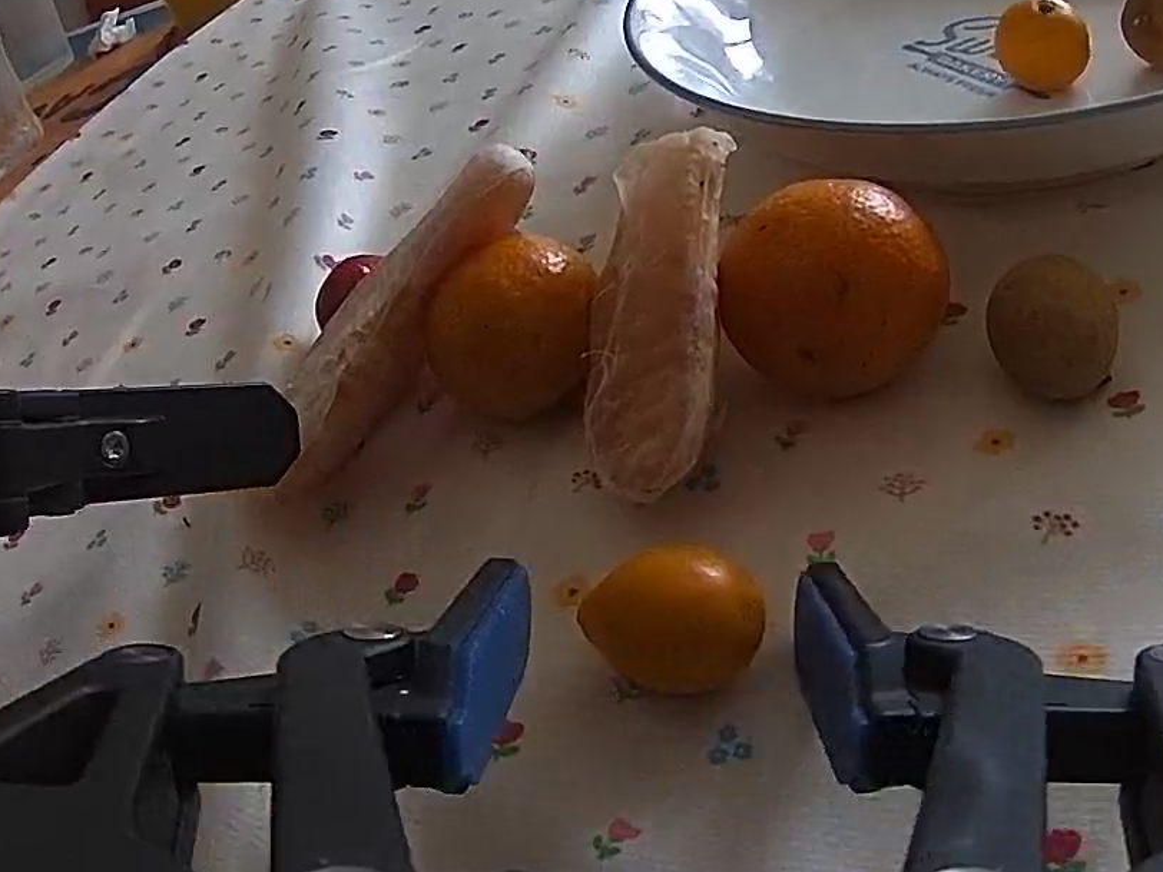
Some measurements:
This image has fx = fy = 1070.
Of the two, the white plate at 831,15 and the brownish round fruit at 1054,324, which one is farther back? The white plate sits farther back.
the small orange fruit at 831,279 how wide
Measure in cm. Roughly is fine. Best guess: 4 cm.
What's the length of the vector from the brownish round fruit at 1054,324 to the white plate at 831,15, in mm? I get 174 mm.
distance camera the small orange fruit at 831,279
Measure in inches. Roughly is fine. 7 in from the camera.
